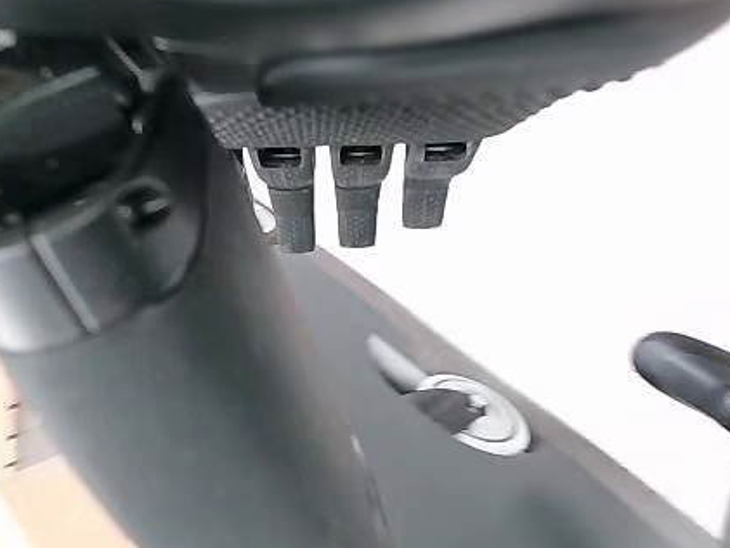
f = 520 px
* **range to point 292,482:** 2.6 in.
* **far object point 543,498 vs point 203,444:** Point 543,498.
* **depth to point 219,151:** 2.4 in.
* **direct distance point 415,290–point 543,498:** 11.4 in.
